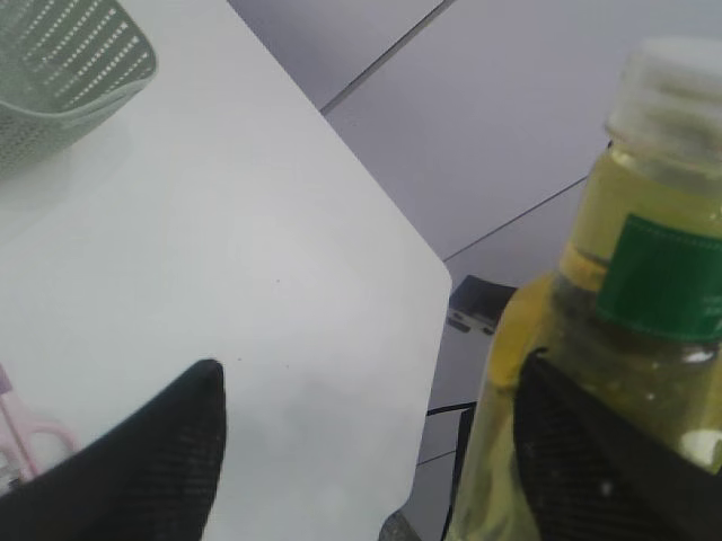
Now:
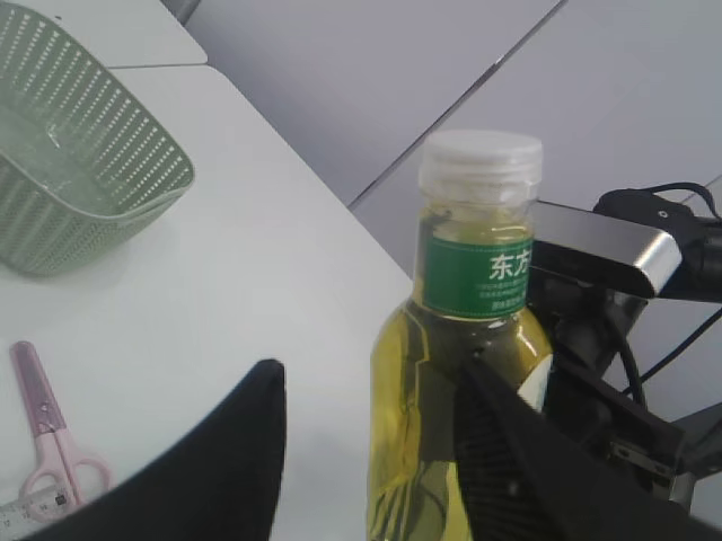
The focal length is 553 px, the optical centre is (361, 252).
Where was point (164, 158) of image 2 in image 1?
[114, 37]
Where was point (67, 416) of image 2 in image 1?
[12, 376]
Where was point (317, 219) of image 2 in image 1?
[289, 125]
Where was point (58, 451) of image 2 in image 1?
[4, 420]
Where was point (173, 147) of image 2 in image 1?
[126, 23]
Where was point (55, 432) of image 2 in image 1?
[1, 397]
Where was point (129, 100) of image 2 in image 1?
out of view
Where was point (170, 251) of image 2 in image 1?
[124, 160]
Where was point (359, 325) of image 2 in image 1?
[340, 248]
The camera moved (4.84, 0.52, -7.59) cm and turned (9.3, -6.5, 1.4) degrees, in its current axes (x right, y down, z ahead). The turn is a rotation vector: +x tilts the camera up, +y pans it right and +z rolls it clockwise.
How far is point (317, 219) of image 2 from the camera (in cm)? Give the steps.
Same point in image 1: (289, 125)
Lens distortion: small
With the camera's turn undone = (289, 125) rotated by (-9.3, 6.5, -1.4) degrees = (351, 219)
Disparity in x = 351 − 317 = 34 px
Pixels from centre = 351 − 361 = -10 px
Depth = (focal length × move right − pixels from centre × move ahead) / disparity = (553 × 4.84 − (-10) × (-7.59)) / 34 = (2676.52 − 75.9) / 34 = 2600.62 / 34 = 76.5 cm
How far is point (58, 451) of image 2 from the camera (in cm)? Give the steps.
Same point in image 1: (4, 420)
Lens distortion: small
With the camera's turn undone = (4, 420) rotated by (-9.3, 6.5, -1.4) degrees = (73, 517)
Disparity in y = 517 − 451 = 66 px
Pixels from centre = 517 − 252 = 265 px
Depth = (focal length × move down − pixels from centre × move ahead) / disparity = (553 × 0.52 − 265 × (-7.59)) / 66 = (287.56 − (-2011.35)) / 66 = 2298.91 / 66 = 34.8 cm
